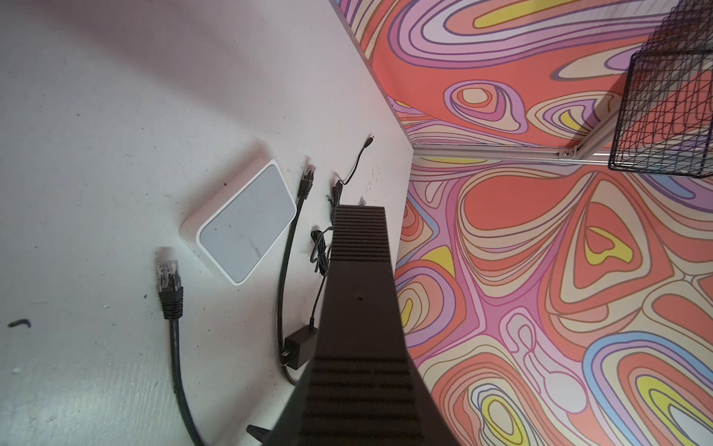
### Looking at this photo, what's the depth of the point at (181, 138)?
Approx. 192 mm.

### How far back from the lens is the point at (78, 241)?
Approx. 150 mm.

### Camera-to-point at (124, 361) range?
Approx. 179 mm.

### How far is the point at (133, 216) from where the picture was taken?
Approx. 172 mm.

